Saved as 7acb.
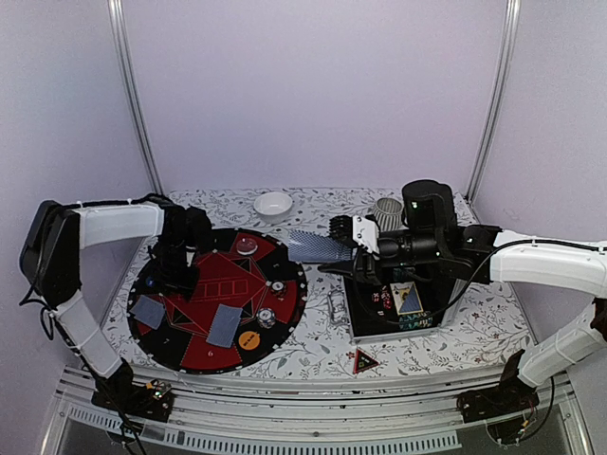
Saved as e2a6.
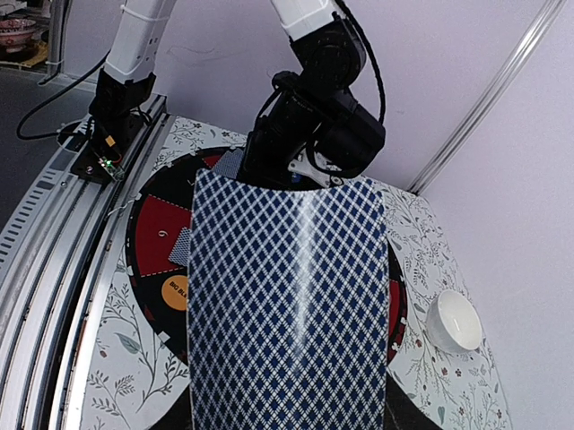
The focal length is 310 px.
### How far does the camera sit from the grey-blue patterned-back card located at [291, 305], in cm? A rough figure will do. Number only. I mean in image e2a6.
7

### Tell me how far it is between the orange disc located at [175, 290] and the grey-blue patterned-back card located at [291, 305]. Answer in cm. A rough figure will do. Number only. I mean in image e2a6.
32

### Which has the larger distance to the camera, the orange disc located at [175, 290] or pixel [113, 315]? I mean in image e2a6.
orange disc located at [175, 290]

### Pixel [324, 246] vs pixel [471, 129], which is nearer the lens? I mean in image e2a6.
pixel [324, 246]

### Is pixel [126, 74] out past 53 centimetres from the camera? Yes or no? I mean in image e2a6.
No

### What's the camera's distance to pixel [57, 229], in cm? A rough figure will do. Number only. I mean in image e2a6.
32

